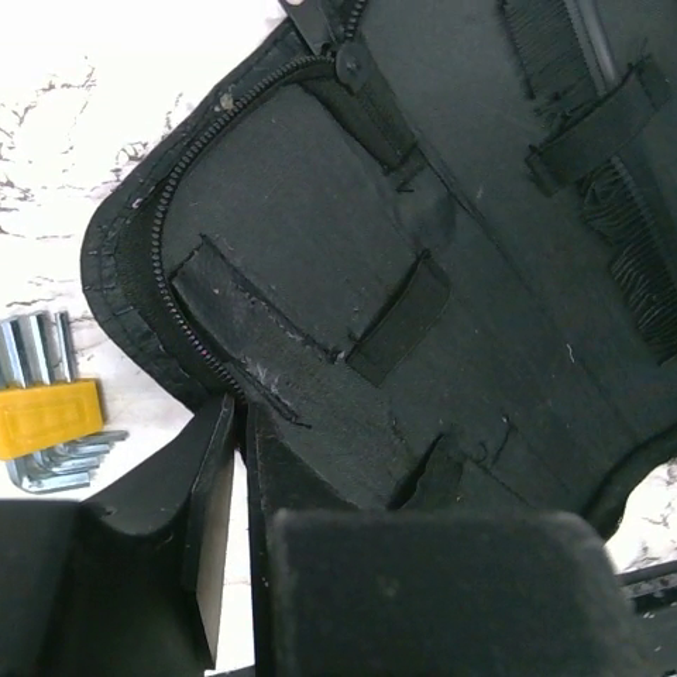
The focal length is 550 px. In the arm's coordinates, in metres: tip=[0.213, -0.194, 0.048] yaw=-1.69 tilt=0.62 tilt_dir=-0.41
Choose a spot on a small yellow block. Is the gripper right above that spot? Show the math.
Small yellow block: at (28, 419)
Going straight down, the gripper lands at: (227, 391)
Error right in the image ≈ -0.059 m
Error up in the image ≈ -0.009 m
Image right, in the arm's axes = (cos(yaw), sin(yaw)) = (cos(-1.69), sin(-1.69)) = (-0.119, -0.993)
Image up, in the arm's axes = (-sin(yaw), cos(yaw)) = (0.993, -0.119)
Move = error right · image right + error up · image up = -0.059 · (-0.119, -0.993) + (-0.009) · (0.993, -0.119) = (-0.002, 0.060) m
Goal = tip + move = (0.213, -0.194) + (-0.002, 0.060) = (0.211, -0.134) m
Length of the move = √((-0.002)² + 0.060²) = 0.060 m
Lined up (within 0.02 m)? 0.060 ≥ 0.02, so no
